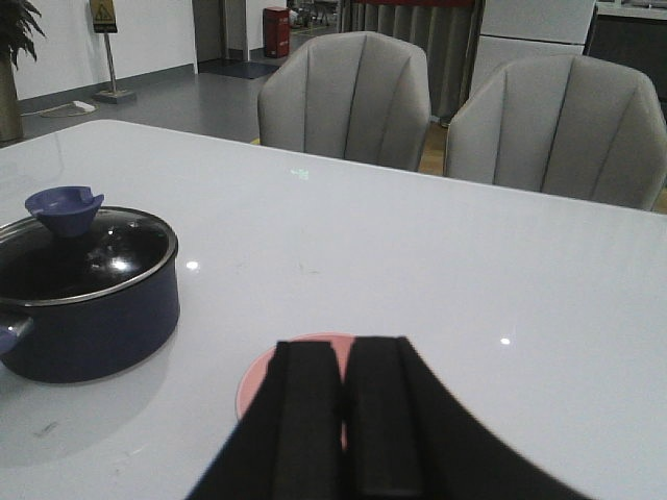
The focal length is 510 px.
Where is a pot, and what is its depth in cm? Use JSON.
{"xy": [89, 294], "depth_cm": 40.6}
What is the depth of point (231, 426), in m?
0.410
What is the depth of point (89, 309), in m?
0.403
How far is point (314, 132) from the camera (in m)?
1.281
